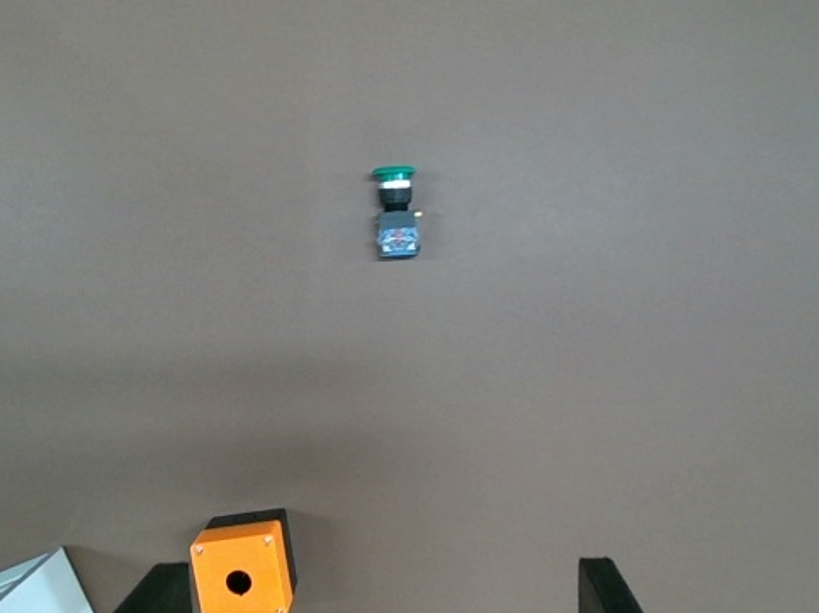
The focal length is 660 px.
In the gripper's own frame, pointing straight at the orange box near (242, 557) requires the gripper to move down.
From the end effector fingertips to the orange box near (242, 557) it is 443 millimetres.
